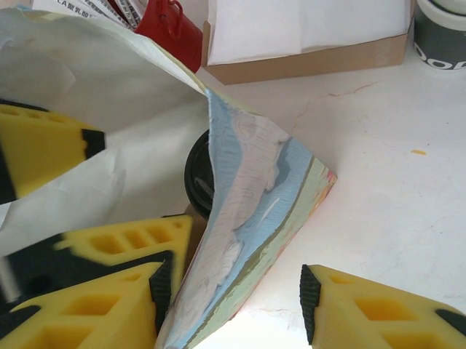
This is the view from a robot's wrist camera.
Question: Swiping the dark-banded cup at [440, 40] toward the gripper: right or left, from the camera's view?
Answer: left

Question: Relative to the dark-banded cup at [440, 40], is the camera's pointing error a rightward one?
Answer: no

